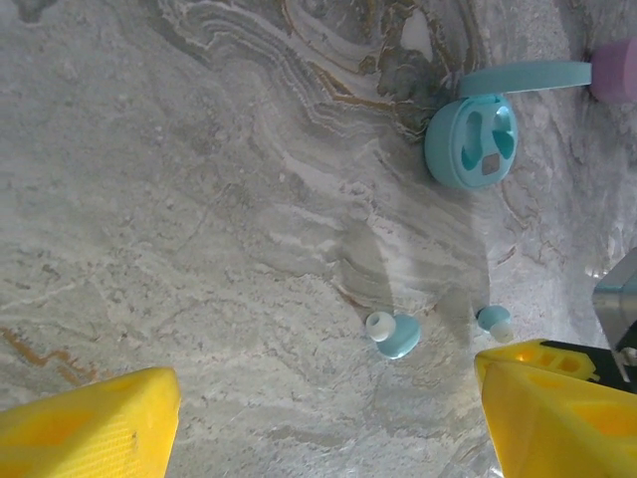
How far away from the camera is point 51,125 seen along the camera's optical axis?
0.088 m

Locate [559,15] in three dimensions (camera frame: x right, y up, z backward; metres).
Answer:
(0.150, 0.142, -0.244)

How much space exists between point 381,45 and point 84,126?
0.109 metres

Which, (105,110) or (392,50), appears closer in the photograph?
(105,110)

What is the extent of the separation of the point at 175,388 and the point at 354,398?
99 mm

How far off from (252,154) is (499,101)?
0.404 feet

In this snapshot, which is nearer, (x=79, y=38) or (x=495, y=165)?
(x=79, y=38)

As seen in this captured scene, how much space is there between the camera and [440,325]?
0.207 meters

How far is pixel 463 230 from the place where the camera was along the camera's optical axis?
208 millimetres

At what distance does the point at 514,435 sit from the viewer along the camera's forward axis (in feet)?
0.259

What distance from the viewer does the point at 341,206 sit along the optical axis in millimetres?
149

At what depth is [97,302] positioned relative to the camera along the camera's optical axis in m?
0.099

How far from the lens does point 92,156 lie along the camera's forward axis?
0.307 feet

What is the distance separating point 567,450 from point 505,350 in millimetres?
173

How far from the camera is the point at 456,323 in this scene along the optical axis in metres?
0.218

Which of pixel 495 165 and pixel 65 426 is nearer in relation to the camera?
pixel 65 426

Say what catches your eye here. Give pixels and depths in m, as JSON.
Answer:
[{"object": "teal charging case", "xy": [470, 142], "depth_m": 0.170}]

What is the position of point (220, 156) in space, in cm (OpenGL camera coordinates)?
(-3.0, 2.4, -11.5)
